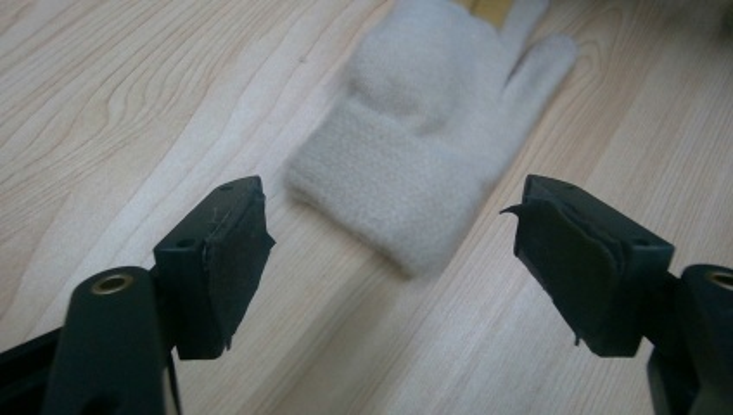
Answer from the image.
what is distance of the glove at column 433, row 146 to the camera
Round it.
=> 7 inches
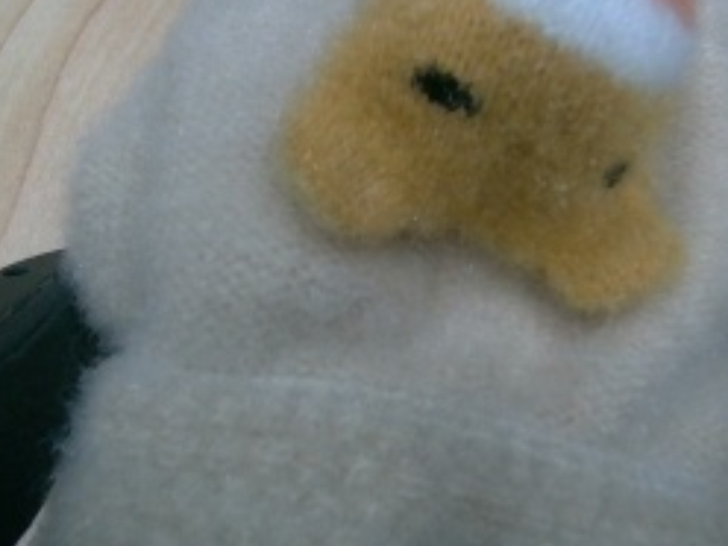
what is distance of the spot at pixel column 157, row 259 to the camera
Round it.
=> 3 inches
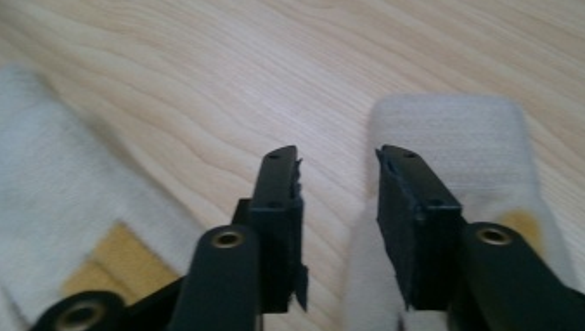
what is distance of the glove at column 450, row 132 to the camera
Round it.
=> 7 inches
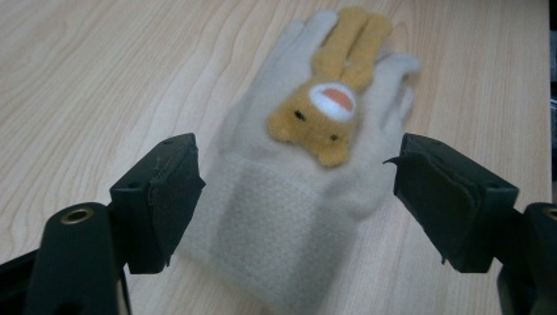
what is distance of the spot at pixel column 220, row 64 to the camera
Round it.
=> 8 inches
